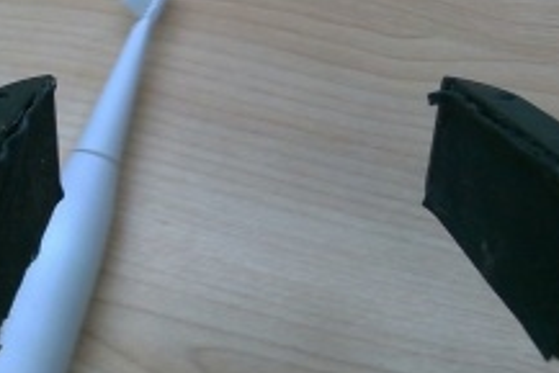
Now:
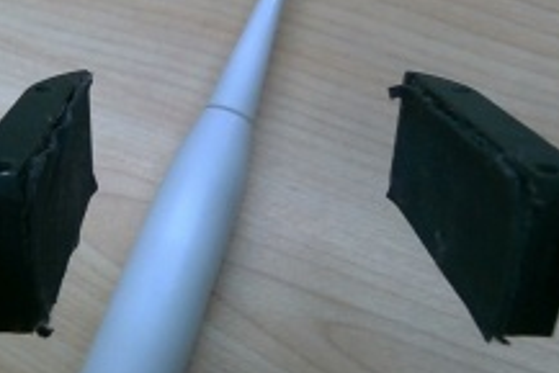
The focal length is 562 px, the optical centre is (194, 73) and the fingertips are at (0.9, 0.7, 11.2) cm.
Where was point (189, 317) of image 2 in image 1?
[58, 358]
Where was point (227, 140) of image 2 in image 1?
[94, 181]
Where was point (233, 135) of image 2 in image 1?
[99, 176]
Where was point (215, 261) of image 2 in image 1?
[84, 300]
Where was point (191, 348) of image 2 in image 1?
out of view
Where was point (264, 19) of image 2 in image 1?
[128, 64]
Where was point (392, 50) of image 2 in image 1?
[253, 84]
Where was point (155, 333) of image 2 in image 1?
out of view
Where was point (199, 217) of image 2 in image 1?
[66, 258]
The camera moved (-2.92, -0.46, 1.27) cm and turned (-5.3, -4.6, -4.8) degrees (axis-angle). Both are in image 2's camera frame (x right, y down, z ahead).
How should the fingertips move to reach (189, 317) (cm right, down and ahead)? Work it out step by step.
Same point in image 1: (58, 358)
Lens distortion: small
Corrected for the turn = (58, 358) rotated by (5.3, 4.6, 4.8) degrees = (90, 282)
Shift in x = 90 − 189 = -99 px
Pixels from centre = 90 − 194 = -104 px
Depth = (focal length × move right − pixels from centre × move ahead) / shift = (562 × (-2.92) − (-104) × 1.27) / (-99) = (-1641.04 − (-132.08)) / (-99) = -1508.96 / (-99) = 15.2 cm
Right of the camera = (x − centre x) × depth / focal length = (189 − 194) × 15.2 / 562 = -0.1 cm
Down from the camera = (y − centre y) × depth / focal length = (317 − 73) × 15.2 / 562 = 6.6 cm
From the fingertips = (right, down, depth) − fingertips = (-0.1, 6.6, 15.2) − (0.9, 0.7, 11.2) = (-1.0, 5.9, 4.0) cm
Is that point where the fingertips would close? no
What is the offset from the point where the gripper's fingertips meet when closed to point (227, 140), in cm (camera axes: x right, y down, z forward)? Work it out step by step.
Same point in image 1: (94, 181)
Lens distortion: small
Corrected for the turn = (94, 181) rotated by (5.3, 4.6, 4.8) degrees = (135, 120)
Shift in x = 135 − 227 = -92 px
Pixels from centre = 135 − 194 = -59 px
Depth = (focal length × move right − pixels from centre × move ahead) / shift = (562 × (-2.92) − (-59) × 1.27) / (-92) = (-1641.04 − (-74.93)) / (-92) = -1566.11 / (-92) = 17.0 cm
Right of the camera = (x − centre x) × depth / focal length = (227 − 194) × 17.0 / 562 = 1.0 cm
Down from the camera = (y − centre y) × depth / focal length = (140 − 73) × 17.0 / 562 = 2.0 cm
From the fingertips = (right, down, depth) − fingertips = (1.0, 2.0, 17.0) − (0.9, 0.7, 11.2) = (0.1, 1.3, 5.8) cm
Is that point where the fingertips would close? no
